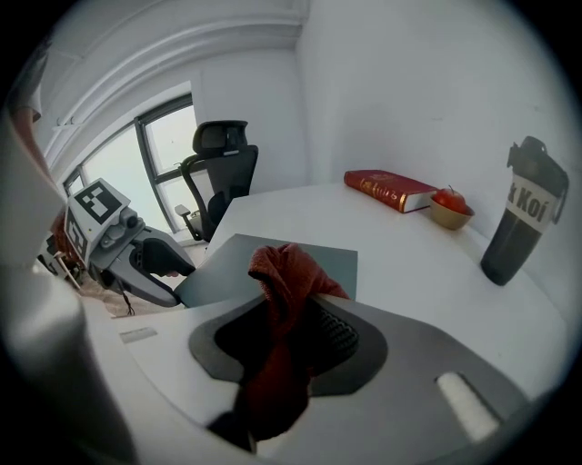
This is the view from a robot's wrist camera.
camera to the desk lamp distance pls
This image doesn't seem to have a desk lamp in it.

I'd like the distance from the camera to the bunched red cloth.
0.097 m

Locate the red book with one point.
(388, 189)

